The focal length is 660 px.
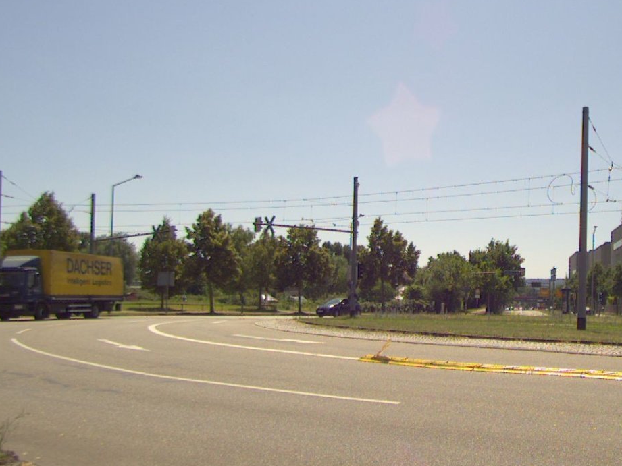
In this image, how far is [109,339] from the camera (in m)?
18.4

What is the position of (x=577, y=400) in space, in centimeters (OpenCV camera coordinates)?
(345, 208, 809)

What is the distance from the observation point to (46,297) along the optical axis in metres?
39.3

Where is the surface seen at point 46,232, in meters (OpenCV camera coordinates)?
(-21.62, 0.13, 60.72)

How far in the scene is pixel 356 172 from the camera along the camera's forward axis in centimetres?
4331

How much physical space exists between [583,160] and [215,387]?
20.8 m

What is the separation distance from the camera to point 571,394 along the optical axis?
336 inches

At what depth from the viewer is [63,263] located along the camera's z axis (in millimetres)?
39755

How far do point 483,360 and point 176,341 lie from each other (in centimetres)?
861

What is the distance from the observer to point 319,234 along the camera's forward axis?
70728mm

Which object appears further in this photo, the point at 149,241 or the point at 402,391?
the point at 149,241

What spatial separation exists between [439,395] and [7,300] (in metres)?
33.8

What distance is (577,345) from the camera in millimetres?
15431

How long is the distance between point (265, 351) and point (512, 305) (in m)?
25.1

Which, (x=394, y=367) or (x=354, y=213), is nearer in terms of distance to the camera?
(x=394, y=367)

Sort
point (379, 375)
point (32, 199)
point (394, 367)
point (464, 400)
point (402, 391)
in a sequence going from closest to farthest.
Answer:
point (464, 400), point (402, 391), point (379, 375), point (394, 367), point (32, 199)

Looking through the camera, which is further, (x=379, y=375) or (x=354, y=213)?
(x=354, y=213)

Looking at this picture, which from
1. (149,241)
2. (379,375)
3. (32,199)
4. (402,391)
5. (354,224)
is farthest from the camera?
(149,241)

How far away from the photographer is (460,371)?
11.0 meters

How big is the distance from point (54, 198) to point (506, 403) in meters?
59.0

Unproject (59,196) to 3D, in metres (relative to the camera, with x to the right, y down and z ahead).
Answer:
(-21.07, -2.80, 62.16)

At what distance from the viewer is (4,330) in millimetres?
22555

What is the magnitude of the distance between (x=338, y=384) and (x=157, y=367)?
3.91m
